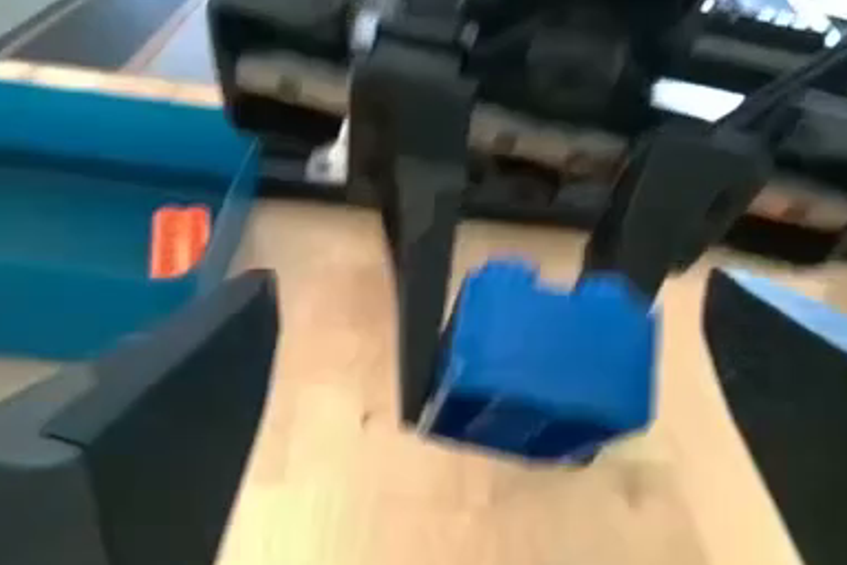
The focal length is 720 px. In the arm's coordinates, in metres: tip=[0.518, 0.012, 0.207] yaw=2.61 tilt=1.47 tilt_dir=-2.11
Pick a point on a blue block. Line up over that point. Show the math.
Blue block: at (545, 376)
Where the gripper would land: (481, 352)
Gap right in the image ≈ 0.010 m
Gap up in the image ≈ -0.002 m
Image right, in the arm's axes = (cos(yaw), sin(yaw)) = (cos(2.61), sin(2.61)) = (-0.862, 0.507)
Image up, in the arm's axes = (-sin(yaw), cos(yaw)) = (-0.507, -0.862)
Move = gap right × image right + gap up × image up = 0.010 × (-0.862, 0.507) + (-0.002) × (-0.507, -0.862) = (-0.008, 0.007) m
Goal = tip + move = (0.518, 0.012) + (-0.008, 0.007) = (0.510, 0.019) m
Length of the move = √((-0.008)² + 0.007²) = 0.011 m
Lined up before the move (within 0.02 m)? 0.011 < 0.02, so yes
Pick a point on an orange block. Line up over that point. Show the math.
Orange block: at (179, 221)
Where the gripper would land: (481, 352)
Gap right in the image ≈ -0.140 m
Gap up in the image ≈ 0.283 m
Image right, in the arm's axes = (cos(yaw), sin(yaw)) = (cos(2.61), sin(2.61)) = (-0.862, 0.507)
Image up, in the arm's axes = (-sin(yaw), cos(yaw)) = (-0.507, -0.862)
Move = gap right × image right + gap up × image up = -0.140 × (-0.862, 0.507) + 0.283 × (-0.507, -0.862) = (-0.023, -0.315) m
Goal = tip + move = (0.518, 0.012) + (-0.023, -0.315) = (0.495, -0.303) m
Length of the move = √((-0.023)² + (-0.315)²) = 0.316 m
Lined up before the move (within 0.02 m)? 0.316 ≥ 0.02, so no
